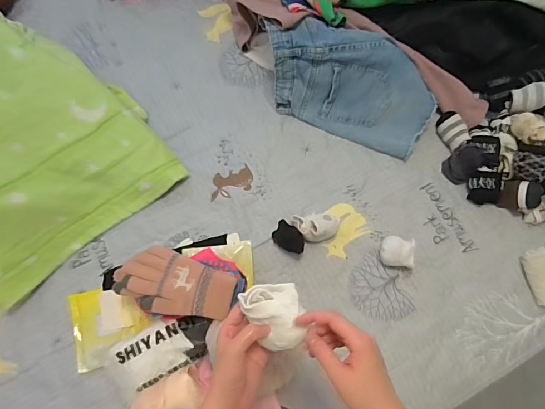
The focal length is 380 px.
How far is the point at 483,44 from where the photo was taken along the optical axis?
33.42 inches

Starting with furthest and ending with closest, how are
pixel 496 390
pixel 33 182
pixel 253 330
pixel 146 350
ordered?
pixel 496 390
pixel 33 182
pixel 146 350
pixel 253 330

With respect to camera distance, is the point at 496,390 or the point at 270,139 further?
the point at 496,390

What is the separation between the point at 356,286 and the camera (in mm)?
754

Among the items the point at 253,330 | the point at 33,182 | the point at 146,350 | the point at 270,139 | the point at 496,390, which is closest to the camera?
the point at 253,330

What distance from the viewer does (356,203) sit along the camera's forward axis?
81.2cm

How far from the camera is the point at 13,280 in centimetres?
76.3

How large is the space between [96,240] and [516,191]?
877 mm

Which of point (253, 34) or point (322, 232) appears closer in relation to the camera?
point (322, 232)

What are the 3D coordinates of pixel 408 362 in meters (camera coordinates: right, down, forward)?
(0.264, 0.304, 0.702)

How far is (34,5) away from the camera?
1027 mm

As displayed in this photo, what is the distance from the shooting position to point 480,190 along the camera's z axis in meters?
0.768

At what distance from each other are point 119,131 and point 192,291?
0.369m

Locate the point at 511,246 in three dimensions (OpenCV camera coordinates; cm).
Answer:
(50.3, 8.7, 75.6)

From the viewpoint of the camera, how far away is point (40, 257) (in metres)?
0.785

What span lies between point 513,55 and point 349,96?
414 millimetres

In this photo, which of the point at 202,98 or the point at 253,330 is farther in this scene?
the point at 202,98

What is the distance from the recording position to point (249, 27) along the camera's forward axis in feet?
2.950

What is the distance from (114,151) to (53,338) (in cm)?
37.5

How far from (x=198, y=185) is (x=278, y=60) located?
0.309m

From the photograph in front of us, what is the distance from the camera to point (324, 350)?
0.372 meters

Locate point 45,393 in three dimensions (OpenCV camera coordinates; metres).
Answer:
(-0.414, 0.349, 0.734)

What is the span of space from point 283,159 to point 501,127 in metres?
0.486
